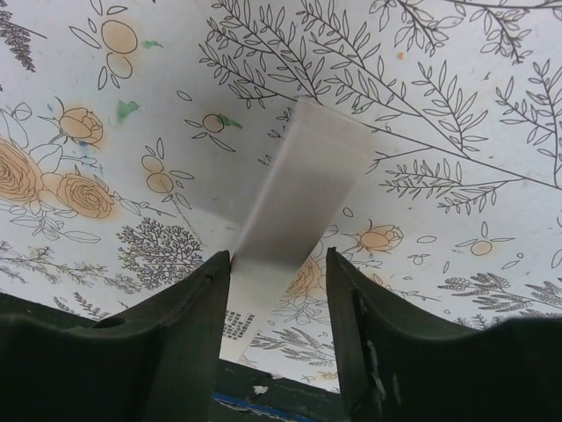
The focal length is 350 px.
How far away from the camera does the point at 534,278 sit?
0.166m

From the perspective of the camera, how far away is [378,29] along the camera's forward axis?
10.9 centimetres

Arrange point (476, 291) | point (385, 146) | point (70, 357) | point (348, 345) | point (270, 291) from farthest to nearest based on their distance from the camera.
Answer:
1. point (476, 291)
2. point (270, 291)
3. point (385, 146)
4. point (348, 345)
5. point (70, 357)

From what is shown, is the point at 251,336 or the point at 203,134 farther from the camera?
the point at 251,336

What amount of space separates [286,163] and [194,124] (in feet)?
0.154

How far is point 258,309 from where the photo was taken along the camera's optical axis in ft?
0.542

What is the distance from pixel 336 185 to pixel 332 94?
0.033 meters

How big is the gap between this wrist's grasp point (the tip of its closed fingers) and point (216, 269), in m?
0.036

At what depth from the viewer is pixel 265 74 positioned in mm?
122

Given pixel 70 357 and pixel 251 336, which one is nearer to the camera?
pixel 70 357

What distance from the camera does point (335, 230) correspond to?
16.3 cm

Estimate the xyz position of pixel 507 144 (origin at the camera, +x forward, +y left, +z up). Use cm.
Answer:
(12.7, -8.4, 2.6)

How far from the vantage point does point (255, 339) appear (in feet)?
0.754

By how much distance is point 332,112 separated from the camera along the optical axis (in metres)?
0.127

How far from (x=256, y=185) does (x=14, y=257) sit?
0.540 ft

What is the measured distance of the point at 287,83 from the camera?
12.3 centimetres

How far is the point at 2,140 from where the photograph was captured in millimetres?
153

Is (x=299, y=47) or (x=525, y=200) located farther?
(x=525, y=200)

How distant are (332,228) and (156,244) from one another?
0.093 metres

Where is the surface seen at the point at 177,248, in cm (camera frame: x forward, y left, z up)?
(18.3, 5.5, -1.8)

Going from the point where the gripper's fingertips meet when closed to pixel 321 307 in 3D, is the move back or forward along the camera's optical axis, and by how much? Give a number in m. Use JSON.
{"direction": "forward", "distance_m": 0.050}

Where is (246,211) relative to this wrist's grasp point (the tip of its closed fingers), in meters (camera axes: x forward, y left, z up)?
(0.013, 0.015, 0.021)

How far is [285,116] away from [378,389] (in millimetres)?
96

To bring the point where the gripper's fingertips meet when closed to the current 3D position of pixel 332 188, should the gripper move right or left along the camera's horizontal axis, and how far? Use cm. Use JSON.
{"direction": "right", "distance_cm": 1.9}

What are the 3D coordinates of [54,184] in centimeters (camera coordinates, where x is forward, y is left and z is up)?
(16.6, 11.0, 1.5)

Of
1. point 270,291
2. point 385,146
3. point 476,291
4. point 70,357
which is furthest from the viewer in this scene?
point 476,291

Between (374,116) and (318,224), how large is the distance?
4.5 centimetres
